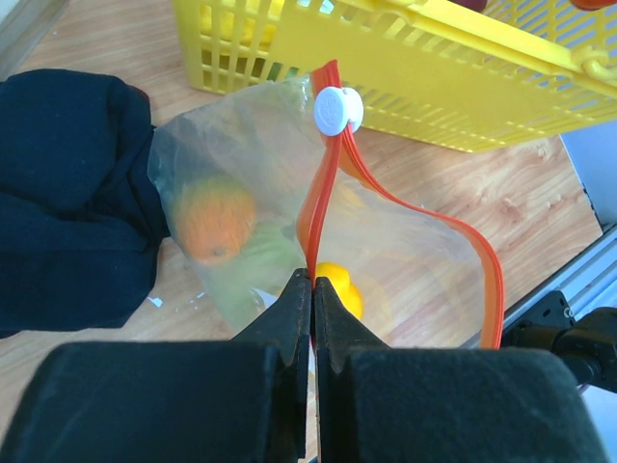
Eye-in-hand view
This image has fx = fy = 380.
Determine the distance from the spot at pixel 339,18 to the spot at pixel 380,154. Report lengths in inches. about 9.4 inches
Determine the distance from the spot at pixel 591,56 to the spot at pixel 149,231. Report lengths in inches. about 14.1 inches
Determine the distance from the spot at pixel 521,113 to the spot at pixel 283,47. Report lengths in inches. about 8.3 inches
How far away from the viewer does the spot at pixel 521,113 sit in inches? about 12.8 inches
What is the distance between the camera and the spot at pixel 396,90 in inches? about 12.8 inches
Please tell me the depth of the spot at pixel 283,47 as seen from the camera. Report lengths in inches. about 11.2 inches
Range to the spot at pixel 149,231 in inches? about 13.1 inches
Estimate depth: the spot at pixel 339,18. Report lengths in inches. about 9.4 inches
